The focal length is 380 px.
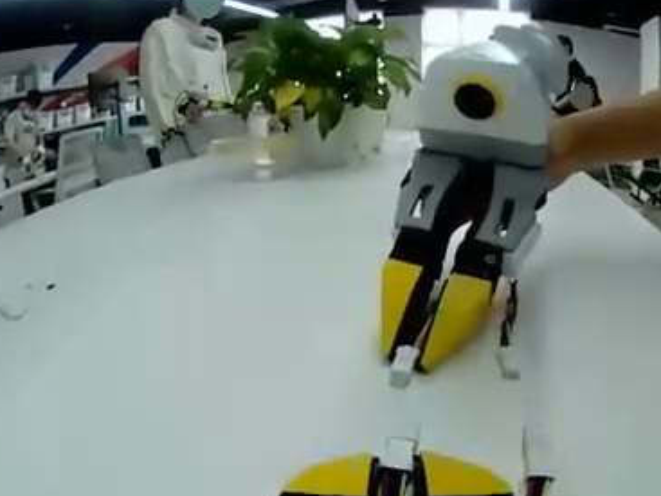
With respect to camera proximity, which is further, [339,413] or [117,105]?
[117,105]

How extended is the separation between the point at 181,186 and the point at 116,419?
0.630 meters

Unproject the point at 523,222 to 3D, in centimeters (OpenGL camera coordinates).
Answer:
(10.1, 1.5, -18.2)

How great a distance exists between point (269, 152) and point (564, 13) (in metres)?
5.516

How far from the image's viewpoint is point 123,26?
14.766 ft

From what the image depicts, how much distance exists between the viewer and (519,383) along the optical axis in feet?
0.498

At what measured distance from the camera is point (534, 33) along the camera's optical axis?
0.171 meters

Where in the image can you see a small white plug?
(398, 453)

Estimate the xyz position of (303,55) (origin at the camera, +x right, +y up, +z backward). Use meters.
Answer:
(-0.062, 0.350, -0.632)

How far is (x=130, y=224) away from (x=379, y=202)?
13.35 inches

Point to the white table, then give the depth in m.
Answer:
(99, 426), 0.141 m

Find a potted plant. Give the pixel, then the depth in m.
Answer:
(316, 74), 0.637 m

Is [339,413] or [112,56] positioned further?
[112,56]

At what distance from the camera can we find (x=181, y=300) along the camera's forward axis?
0.844ft

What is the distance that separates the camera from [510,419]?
132mm

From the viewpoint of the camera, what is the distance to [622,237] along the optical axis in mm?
326

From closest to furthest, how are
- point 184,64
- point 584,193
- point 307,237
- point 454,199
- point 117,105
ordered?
point 454,199 < point 307,237 < point 584,193 < point 184,64 < point 117,105

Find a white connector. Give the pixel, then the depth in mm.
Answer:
(400, 365), 163 mm

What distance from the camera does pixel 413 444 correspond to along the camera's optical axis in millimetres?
113

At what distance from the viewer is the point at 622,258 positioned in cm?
27.4

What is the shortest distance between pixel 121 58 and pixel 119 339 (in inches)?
257.30
